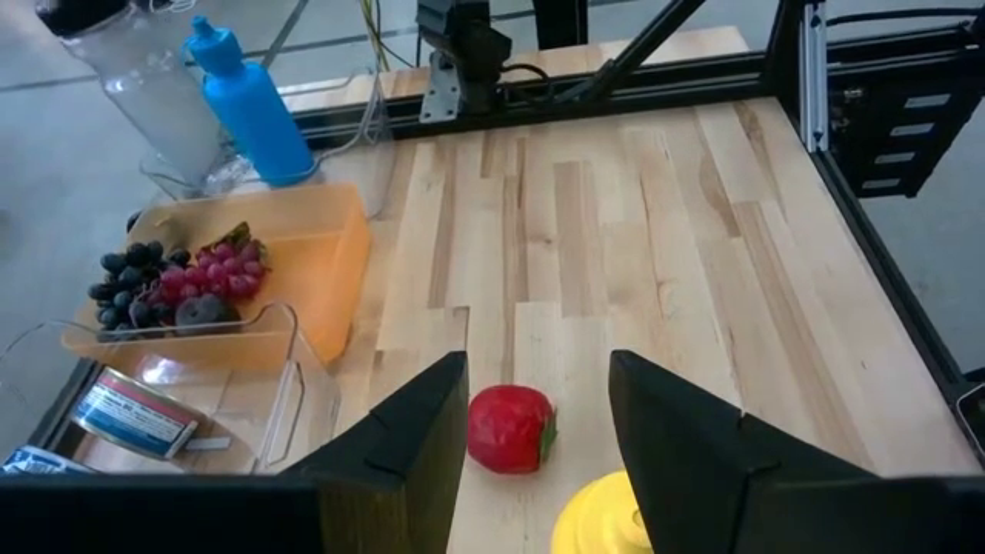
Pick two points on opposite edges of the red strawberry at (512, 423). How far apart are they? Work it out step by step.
Actual size ~ 6.0 cm
Opposite edges: (512, 385), (512, 473)
Apparent size = 473 - 385 = 88 px
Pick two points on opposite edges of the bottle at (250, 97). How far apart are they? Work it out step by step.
Actual size ~ 7.3 cm
Opposite edges: (220, 118), (273, 81)
Apparent size = sqrt((273 - 220)**2 + (118 - 81)**2) = 65 px
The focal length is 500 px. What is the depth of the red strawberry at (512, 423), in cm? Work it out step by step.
Depth = focal length * actual size / apparent size = 500 * 6.0 / 88 = 34.1 cm
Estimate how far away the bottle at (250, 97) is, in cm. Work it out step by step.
Depth = focal length * actual size / apparent size = 500 * 7.3 / 65 = 56.2 cm
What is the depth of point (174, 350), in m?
0.44
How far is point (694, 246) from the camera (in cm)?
48.3
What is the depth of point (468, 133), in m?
0.65
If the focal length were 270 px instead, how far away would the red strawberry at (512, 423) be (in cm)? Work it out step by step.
Depth = focal length * actual size / apparent size = 270 * 6.0 / 88 = 18.4 cm
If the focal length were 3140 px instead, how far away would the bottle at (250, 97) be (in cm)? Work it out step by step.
Depth = focal length * actual size / apparent size = 3140 * 7.3 / 65 = 352.6 cm
